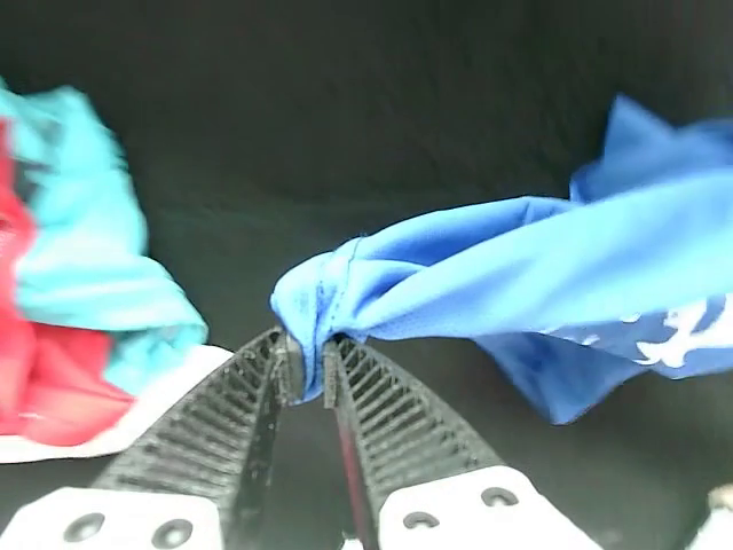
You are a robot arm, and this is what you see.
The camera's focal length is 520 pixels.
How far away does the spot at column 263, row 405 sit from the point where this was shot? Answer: 10.6 centimeters.
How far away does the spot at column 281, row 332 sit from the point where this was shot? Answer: 13.1 centimeters.
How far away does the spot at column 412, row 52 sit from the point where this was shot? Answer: 31.7 centimeters.
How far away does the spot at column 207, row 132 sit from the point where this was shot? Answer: 33.6 centimeters.
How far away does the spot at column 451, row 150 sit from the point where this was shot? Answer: 31.5 centimeters.
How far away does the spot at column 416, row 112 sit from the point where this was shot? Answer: 31.8 centimeters.
